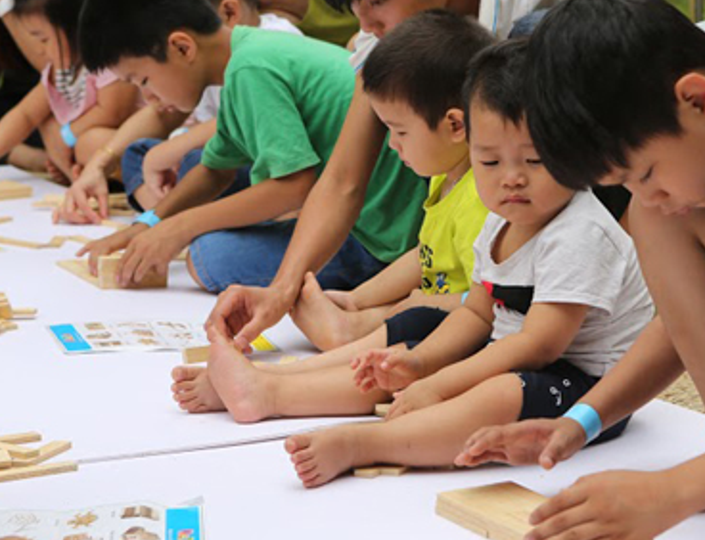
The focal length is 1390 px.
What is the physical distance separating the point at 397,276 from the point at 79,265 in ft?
4.05

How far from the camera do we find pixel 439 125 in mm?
2943

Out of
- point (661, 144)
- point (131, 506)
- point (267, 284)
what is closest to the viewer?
point (661, 144)

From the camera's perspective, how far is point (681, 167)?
6.22 ft

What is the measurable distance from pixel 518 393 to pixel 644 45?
2.72 ft

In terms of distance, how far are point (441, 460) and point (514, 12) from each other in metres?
1.45

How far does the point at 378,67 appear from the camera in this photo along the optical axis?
2944 millimetres

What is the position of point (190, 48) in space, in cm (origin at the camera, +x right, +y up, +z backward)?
(-44, 60, -376)

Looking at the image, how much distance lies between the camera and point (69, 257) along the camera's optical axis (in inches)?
174

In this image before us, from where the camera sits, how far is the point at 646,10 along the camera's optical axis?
6.15 ft

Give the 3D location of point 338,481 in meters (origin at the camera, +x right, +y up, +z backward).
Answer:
(-0.02, -0.37, -2.44)

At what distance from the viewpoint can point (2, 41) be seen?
5959 millimetres

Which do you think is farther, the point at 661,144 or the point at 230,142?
the point at 230,142

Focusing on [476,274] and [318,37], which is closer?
[476,274]

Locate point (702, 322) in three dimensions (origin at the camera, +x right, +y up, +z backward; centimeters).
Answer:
(54, -8, -213)

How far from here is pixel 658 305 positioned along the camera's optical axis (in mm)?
2193

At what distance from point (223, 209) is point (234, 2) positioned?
0.84 meters

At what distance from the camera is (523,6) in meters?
3.48

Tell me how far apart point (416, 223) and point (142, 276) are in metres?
0.78

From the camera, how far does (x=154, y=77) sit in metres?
3.77

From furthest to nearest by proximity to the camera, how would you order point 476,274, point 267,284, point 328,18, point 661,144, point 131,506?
point 328,18 → point 267,284 → point 476,274 → point 131,506 → point 661,144

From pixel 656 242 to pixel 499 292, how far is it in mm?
571

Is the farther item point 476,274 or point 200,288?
point 200,288
